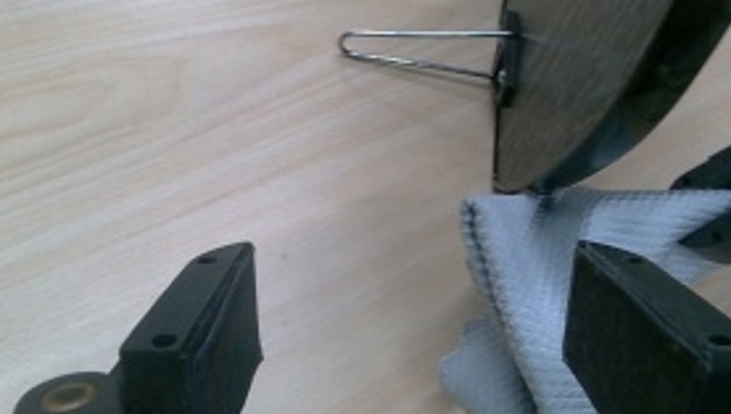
1. Would pixel (228, 185) be more than 0.48m from the camera in this shot?
No
2. Depth to pixel (386, 352), please.
Around 0.193m
3. For pixel (109, 341) and pixel (692, 341), whose distance to the camera is larger?
Pixel (109, 341)
4. From this vantage point, how far off is pixel (632, 22)?
Around 0.128m
